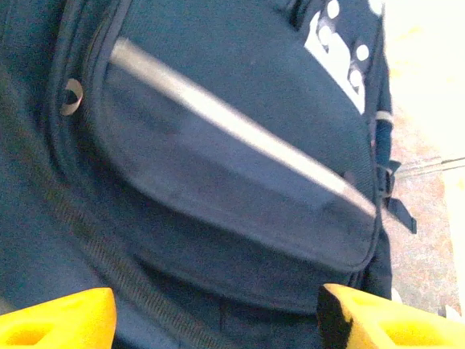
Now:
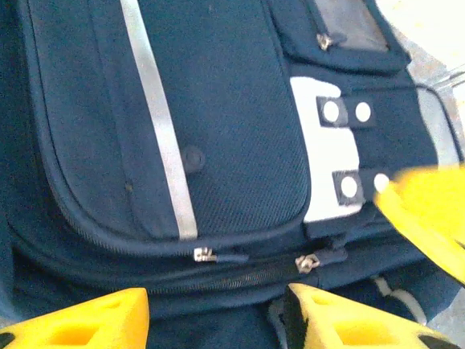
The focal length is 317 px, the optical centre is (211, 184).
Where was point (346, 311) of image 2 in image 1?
on the gripper
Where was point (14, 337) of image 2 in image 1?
on the gripper
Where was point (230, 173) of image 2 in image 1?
[307, 227]
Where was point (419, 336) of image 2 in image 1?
on the gripper
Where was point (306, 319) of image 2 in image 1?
on the gripper
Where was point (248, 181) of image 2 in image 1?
[318, 236]
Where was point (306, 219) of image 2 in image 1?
hidden
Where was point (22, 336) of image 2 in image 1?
on the gripper
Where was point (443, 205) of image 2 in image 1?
out of view
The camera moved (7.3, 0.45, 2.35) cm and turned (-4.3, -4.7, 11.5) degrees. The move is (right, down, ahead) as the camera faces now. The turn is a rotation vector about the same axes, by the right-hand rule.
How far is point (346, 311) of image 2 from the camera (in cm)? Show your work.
Same point in image 1: it moves with the camera, so can't triangulate
Depth ~ 7.2 cm
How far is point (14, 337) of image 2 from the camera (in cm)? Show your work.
Same point in image 1: it moves with the camera, so can't triangulate
Depth ~ 6.5 cm
